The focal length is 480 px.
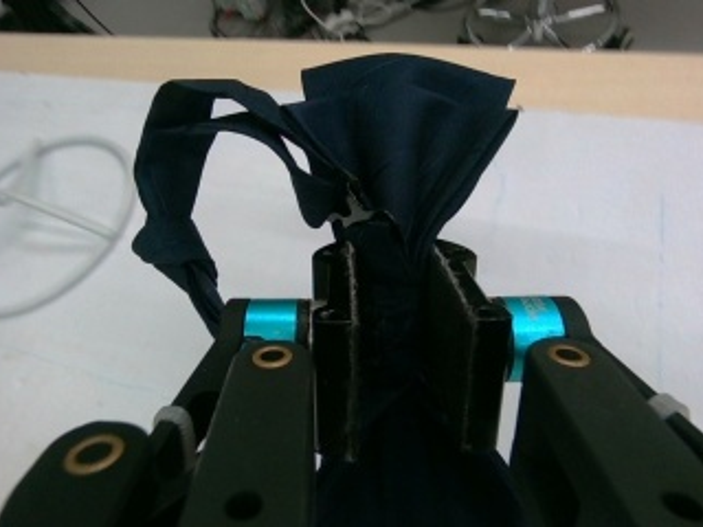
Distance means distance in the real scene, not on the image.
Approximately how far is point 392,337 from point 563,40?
125.1 cm

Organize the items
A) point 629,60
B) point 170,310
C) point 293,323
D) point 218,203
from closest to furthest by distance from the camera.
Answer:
point 293,323, point 170,310, point 218,203, point 629,60

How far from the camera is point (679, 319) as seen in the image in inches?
7.71

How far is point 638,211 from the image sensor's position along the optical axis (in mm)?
223

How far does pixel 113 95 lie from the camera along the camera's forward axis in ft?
1.16

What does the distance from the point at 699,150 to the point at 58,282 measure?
0.34m

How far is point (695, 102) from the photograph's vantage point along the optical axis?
0.27m

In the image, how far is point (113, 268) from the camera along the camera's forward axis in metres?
0.27

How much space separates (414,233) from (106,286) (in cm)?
22.1

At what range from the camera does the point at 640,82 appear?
287 mm

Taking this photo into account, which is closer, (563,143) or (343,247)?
(343,247)

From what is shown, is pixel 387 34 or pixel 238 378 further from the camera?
pixel 387 34

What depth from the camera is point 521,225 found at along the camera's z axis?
23.1 centimetres

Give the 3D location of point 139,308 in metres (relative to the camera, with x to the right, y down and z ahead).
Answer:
(-0.113, 0.024, 0.250)

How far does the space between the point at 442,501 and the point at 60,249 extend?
11.13 inches

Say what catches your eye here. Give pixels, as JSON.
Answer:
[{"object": "dark blue bow tie", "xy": [403, 132]}]

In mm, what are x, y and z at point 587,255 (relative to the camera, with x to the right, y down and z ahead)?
(106, -3, 217)

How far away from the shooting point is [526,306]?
8.5 cm
